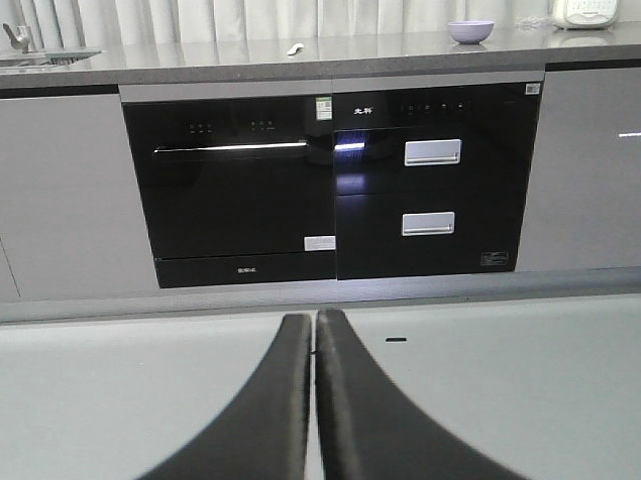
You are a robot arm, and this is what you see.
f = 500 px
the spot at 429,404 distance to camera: 131.4 cm
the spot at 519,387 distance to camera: 135.6 cm
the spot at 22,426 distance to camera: 127.8 cm
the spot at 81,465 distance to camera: 116.9 cm
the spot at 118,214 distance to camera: 150.7 cm
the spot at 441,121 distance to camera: 142.8 cm
